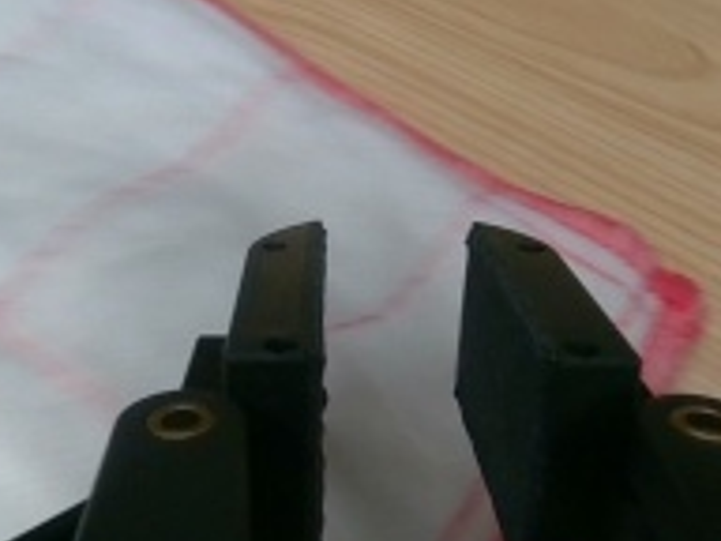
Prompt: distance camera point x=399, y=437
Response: 0.139 m

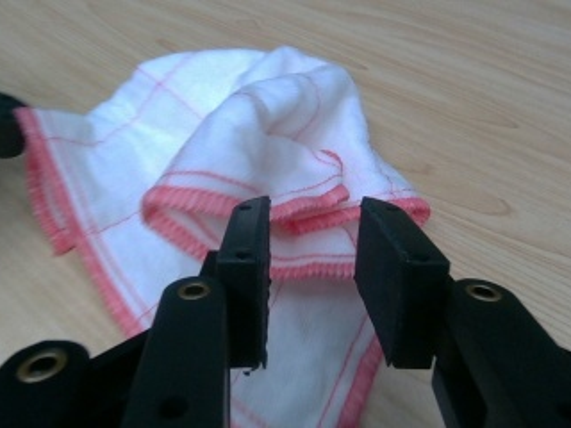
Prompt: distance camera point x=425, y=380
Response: 0.144 m

